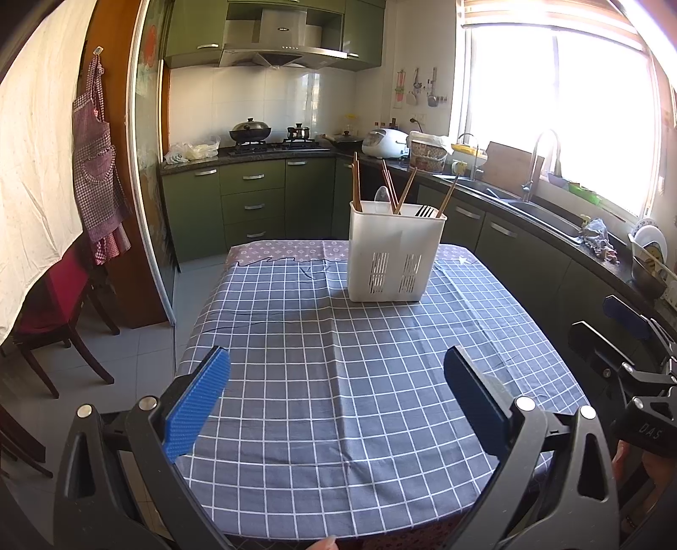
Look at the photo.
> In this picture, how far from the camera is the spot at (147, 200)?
Approximately 1066 mm.
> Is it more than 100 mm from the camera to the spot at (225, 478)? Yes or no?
yes
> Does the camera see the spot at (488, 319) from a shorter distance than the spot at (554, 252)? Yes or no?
yes
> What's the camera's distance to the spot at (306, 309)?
Depth: 417 mm.
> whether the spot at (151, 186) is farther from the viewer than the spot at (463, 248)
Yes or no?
yes
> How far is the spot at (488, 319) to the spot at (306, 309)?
Looks like 326 mm.
